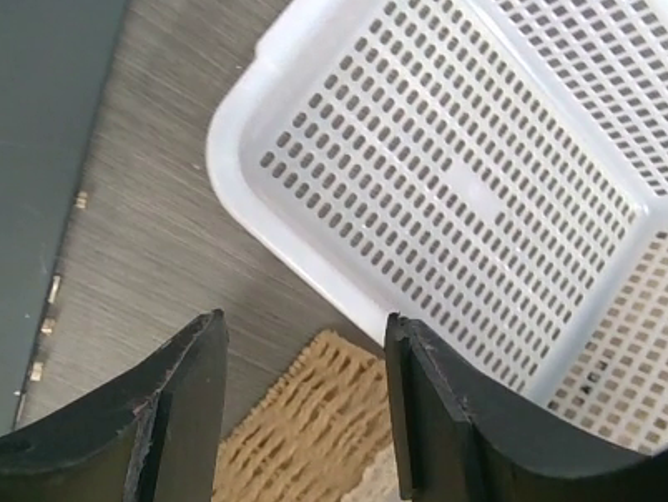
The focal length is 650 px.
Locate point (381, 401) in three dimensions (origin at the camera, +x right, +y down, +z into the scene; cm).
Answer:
(2.3, 7.3, 31.9)

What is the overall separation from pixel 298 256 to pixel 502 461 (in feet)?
0.763

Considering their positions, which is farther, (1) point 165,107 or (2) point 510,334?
(2) point 510,334

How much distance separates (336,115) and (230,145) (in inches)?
5.55

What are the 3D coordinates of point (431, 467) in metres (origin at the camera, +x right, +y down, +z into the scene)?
(0.015, 0.034, 0.103)

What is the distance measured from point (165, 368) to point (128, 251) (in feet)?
0.903

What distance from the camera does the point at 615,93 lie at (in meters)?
0.446

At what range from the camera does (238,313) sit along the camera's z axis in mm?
392

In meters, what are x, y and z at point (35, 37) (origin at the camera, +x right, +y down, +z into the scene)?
(-0.139, -0.100, 0.298)

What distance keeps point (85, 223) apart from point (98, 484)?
0.315 meters

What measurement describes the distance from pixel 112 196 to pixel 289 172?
104 mm

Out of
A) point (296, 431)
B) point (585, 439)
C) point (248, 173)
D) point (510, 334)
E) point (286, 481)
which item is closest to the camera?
point (585, 439)

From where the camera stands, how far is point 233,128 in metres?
0.277

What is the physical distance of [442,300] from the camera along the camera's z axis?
17.50 inches

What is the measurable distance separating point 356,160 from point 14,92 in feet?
0.654

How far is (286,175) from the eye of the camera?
1.291 feet

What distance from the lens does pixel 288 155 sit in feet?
1.290

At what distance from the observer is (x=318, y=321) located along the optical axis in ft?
1.358

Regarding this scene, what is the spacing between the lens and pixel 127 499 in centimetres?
7.2

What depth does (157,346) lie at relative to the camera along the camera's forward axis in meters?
0.375

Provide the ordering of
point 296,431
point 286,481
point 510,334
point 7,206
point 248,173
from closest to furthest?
1. point 7,206
2. point 286,481
3. point 296,431
4. point 248,173
5. point 510,334

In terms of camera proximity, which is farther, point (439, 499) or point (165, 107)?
point (165, 107)

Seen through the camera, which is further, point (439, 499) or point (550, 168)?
point (550, 168)
